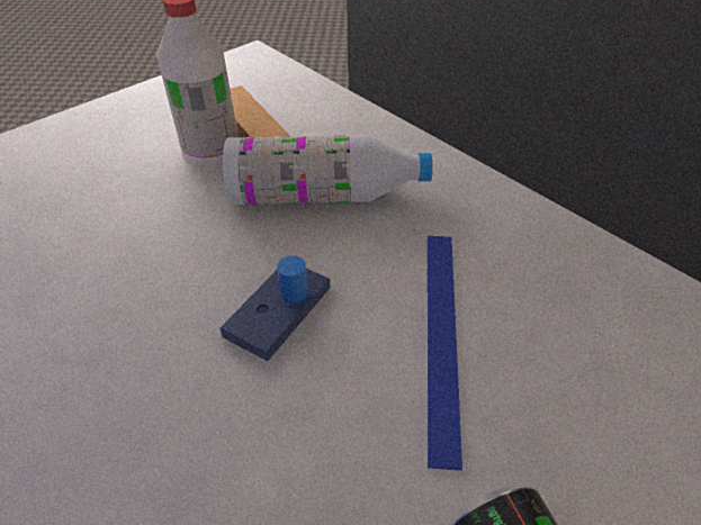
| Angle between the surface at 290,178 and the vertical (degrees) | 23° |
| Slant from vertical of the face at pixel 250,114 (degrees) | 90° |
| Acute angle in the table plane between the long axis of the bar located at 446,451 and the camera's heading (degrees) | 6° |
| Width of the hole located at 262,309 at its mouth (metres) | 0.01 m |
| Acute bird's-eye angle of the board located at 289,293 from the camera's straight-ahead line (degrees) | 32° |
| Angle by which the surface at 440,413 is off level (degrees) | 0° |
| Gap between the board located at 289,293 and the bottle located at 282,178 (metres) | 0.08 m |
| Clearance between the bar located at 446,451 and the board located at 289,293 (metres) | 0.09 m |
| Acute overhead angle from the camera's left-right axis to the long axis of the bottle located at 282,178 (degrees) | 1° |
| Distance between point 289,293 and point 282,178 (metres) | 0.14 m |
